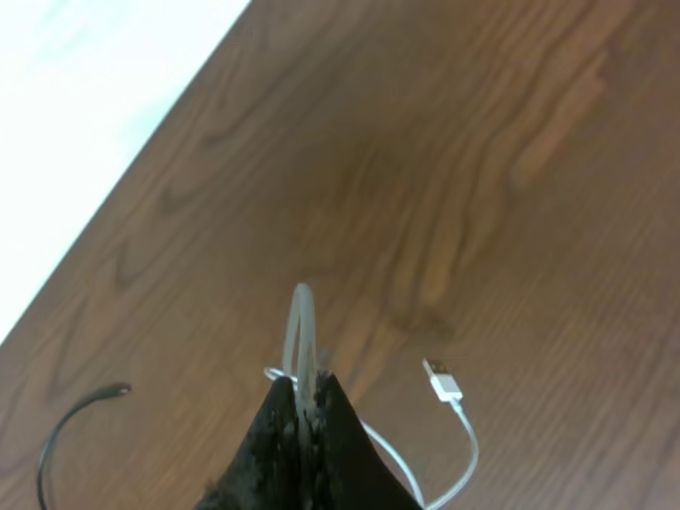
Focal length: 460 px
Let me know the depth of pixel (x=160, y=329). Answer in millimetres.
420 mm.

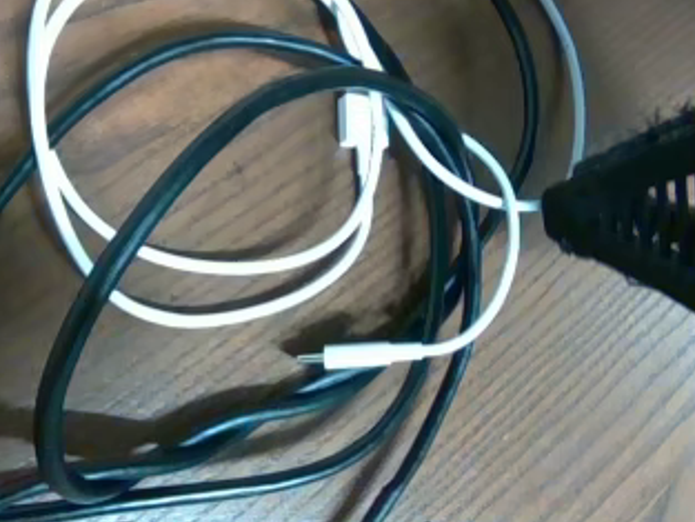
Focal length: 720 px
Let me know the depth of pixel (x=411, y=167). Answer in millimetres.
215 mm.

